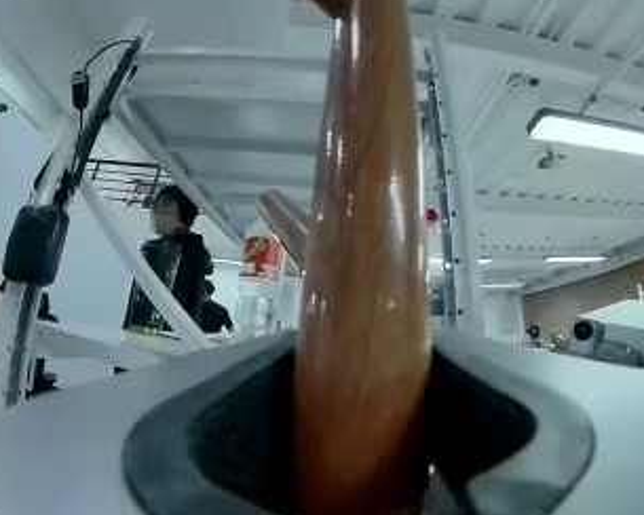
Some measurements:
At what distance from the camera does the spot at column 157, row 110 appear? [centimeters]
About 55.1 cm
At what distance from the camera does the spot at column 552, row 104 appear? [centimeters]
About 168.8 cm
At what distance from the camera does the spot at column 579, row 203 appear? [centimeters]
About 326.8 cm
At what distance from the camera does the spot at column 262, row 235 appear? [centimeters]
About 45.9 cm
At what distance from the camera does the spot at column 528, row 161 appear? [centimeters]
About 248.5 cm
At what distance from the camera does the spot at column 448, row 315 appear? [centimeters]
About 36.7 cm
